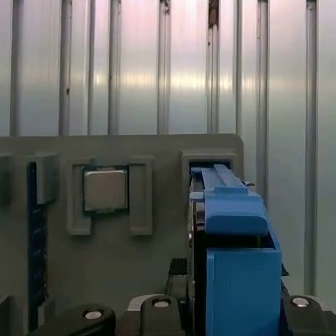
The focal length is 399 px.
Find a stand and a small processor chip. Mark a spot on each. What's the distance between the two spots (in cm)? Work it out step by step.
Stand: at (10, 154), depth ≈ 31.0 cm
Small processor chip: at (106, 190), depth ≈ 30.2 cm
Difference in the image plane ≈ 8.2 cm
Depth difference = 31.0 - 30.2 = 0.8 cm
Distance = sqrt(difference in the image plane^2 + depth difference^2) = sqrt(8.2^2 + 0.8^2) = 8.2 cm
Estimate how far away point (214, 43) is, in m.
0.328
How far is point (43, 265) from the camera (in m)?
0.305
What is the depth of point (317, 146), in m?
0.323
